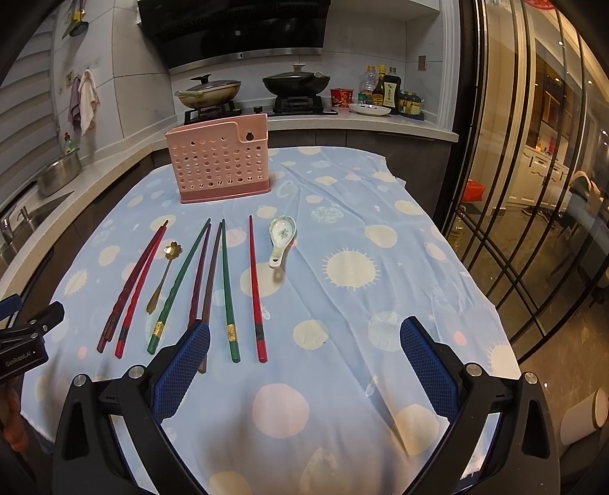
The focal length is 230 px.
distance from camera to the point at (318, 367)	0.194 metres
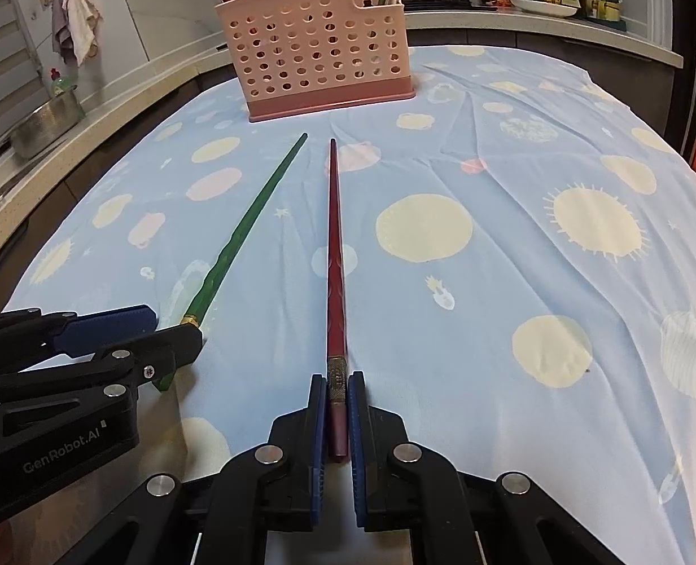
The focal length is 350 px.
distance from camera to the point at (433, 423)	0.111 metres
